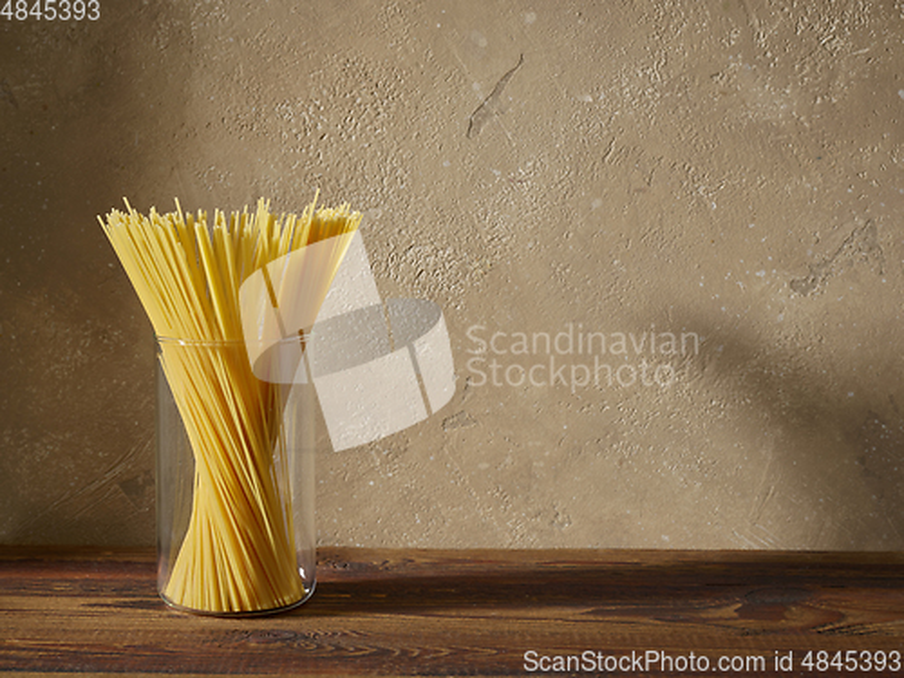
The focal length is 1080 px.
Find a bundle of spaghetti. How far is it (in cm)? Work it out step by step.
Pixel: (225, 389)
Endpoints: (217, 212), (239, 610)
Apparent size = √((239 − 217)² + (610 − 212)²) = 399 px
Real size ≈ 24.6 cm
Depth = focal length × real size ÷ apparent size = 1080 × 24.6 ÷ 399 = 66.6 cm
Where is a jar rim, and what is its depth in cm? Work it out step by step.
Pixel: (223, 340)
Endpoints: (154, 340), (306, 339)
Apparent size = √((306 − 154)² + (340 − 339)²) = 152 px
Real size ≈ 9.3 cm
Depth = focal length × real size ÷ apparent size = 1080 × 9.3 ÷ 152 = 66.1 cm
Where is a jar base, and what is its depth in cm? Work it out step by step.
Pixel: (243, 613)
Endpoints: (167, 606), (310, 597)
Apparent size = √((310 − 167)² + (606 − 597)²) = 143 px
Real size ≈ 9.3 cm
Depth = focal length × real size ÷ apparent size = 1080 × 9.3 ÷ 143 = 70.2 cm
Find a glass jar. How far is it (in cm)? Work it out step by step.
Pixel: (235, 478)
Endpoints: (225, 344), (243, 612)
Apparent size = √((243 − 225)² + (612 − 344)²) = 269 px
Real size ≈ 16.7 cm
Depth = focal length × real size ÷ apparent size = 1080 × 16.7 ÷ 269 = 67.0 cm
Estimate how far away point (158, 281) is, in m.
0.665
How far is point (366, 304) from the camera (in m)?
0.800
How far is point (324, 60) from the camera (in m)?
0.788
